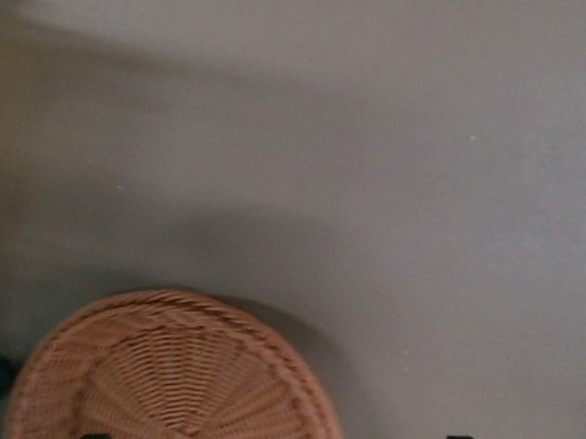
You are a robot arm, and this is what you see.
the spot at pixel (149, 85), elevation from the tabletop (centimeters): 0.0
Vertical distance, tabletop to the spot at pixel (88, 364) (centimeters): 1.9
